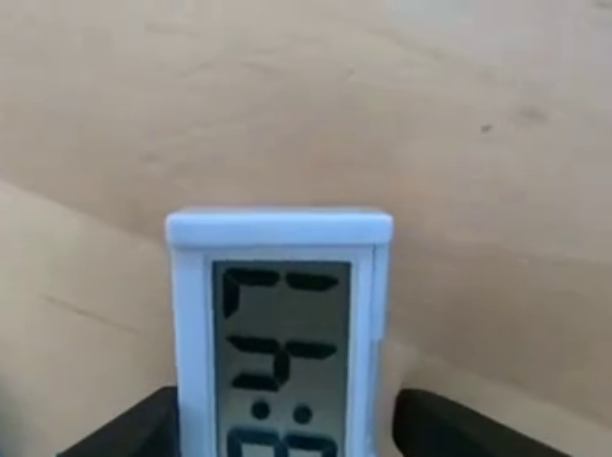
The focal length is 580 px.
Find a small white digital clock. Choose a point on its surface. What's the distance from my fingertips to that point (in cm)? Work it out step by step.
Where the fingertips would meet: pixel (306, 411), depth ≈ 10.9 cm
Small white digital clock: pixel (279, 270), depth ≈ 9.2 cm
Forward = object depth − fingertip depth = 9.2 − 10.9 = -1.7 cm
Right of the fingertips ≈ -0.6 cm
Down from the fingertips ≈ -2.5 cm
Total distance = √(forward² + right² + down²) = √((-1.7)² + (-0.6)² + (-2.5)²) = 3.1 cm
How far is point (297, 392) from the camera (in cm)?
9.7
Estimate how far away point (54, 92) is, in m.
0.090
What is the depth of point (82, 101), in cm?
9.0
